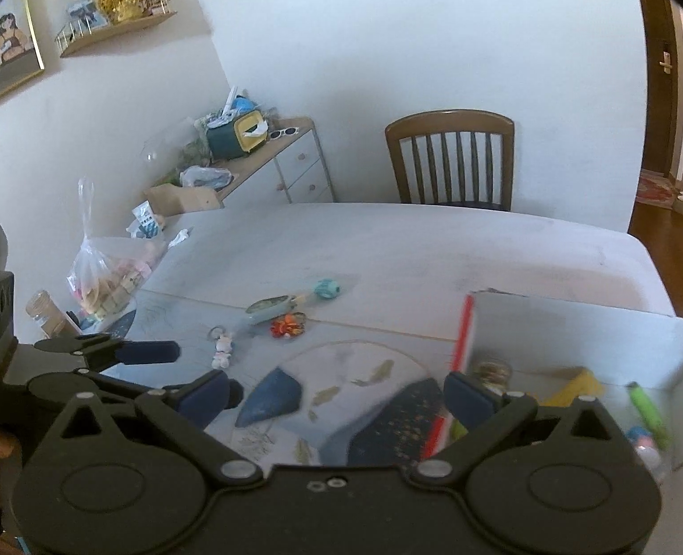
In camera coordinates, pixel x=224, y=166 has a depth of 107.8 centimeters.
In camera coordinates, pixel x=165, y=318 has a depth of 55.5 centimeters.
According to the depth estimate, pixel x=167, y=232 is 86.5 centimeters from the camera.
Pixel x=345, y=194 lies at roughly 144.9 centimeters from the camera.
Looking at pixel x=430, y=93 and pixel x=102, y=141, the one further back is pixel x=430, y=93.
